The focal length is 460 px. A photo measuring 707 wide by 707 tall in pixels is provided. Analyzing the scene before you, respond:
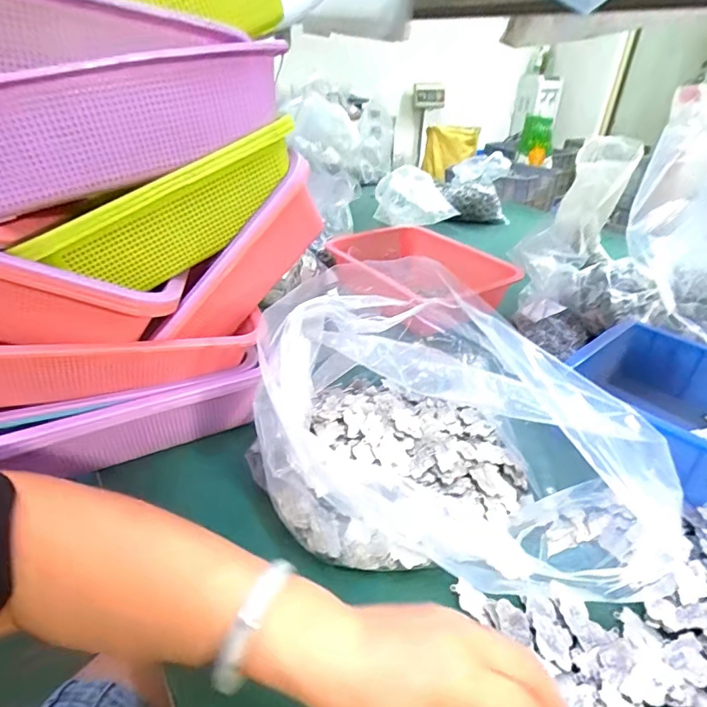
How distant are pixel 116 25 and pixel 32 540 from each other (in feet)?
1.056

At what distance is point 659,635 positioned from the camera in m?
0.347

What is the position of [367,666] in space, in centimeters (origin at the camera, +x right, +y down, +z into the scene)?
(0.6, 14.4, 21.4)

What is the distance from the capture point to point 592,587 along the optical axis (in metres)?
0.376

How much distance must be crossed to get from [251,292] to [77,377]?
17.0 cm

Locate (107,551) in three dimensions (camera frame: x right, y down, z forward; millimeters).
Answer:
(-132, 106, 248)

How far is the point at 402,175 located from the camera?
3.844 ft

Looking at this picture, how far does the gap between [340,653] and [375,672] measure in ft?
0.059

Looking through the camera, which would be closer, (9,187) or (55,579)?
(55,579)

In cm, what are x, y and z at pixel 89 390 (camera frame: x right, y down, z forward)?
(-23.7, 3.3, 41.6)

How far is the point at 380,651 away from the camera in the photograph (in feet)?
0.716

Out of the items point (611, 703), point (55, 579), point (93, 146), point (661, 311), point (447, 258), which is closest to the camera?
point (55, 579)

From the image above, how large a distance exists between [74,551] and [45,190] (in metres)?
0.242

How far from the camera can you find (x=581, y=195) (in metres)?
0.895

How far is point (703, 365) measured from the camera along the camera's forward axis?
55.9 centimetres

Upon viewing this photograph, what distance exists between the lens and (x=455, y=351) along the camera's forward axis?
377 mm

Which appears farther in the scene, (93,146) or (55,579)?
(93,146)

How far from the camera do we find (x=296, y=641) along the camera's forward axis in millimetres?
224

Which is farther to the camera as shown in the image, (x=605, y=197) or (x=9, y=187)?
(x=605, y=197)

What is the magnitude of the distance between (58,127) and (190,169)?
0.089 meters

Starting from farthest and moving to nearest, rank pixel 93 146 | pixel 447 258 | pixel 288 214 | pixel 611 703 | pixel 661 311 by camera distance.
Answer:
pixel 447 258 > pixel 661 311 > pixel 288 214 > pixel 93 146 > pixel 611 703

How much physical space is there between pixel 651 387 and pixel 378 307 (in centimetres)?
43.5

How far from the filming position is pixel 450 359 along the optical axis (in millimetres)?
381
